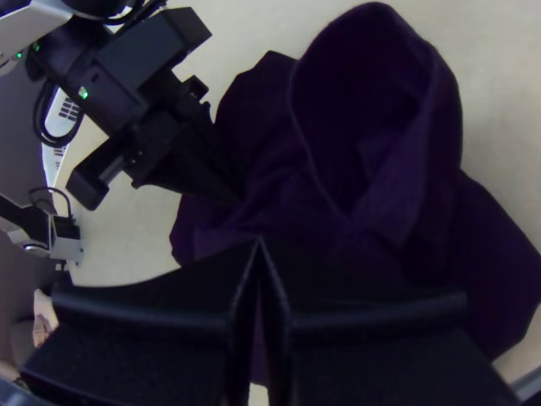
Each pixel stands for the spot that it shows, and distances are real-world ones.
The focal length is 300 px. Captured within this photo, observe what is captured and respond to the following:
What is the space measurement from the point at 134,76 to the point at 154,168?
0.200 feet

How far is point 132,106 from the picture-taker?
6.17 inches

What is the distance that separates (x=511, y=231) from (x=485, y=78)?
111 mm

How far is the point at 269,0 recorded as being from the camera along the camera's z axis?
0.946 ft

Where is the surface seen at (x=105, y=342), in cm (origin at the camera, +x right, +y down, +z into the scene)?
(-2.6, 2.4, 3.9)

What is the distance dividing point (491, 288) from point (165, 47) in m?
0.244

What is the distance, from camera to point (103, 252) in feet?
1.371

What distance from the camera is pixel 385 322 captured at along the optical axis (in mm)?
41

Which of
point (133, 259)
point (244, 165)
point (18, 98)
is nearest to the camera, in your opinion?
point (244, 165)

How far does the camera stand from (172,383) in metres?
0.035

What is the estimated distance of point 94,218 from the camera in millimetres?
455

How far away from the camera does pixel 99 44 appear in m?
0.152

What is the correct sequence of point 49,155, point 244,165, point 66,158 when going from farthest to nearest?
1. point 49,155
2. point 66,158
3. point 244,165

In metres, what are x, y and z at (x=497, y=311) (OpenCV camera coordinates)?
(0.145, 0.075, 0.140)

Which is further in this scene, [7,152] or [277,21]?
[7,152]

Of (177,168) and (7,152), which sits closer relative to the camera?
(177,168)

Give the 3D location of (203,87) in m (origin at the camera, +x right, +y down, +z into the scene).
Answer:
(-0.058, -0.099, 0.238)

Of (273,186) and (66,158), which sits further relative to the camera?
(66,158)

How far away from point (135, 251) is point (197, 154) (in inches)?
9.35

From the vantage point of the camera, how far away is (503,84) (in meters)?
0.152

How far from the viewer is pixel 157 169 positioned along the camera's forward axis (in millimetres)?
183

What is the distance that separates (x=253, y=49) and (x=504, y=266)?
12.04 inches

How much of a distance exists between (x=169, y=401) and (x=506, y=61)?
0.257 metres
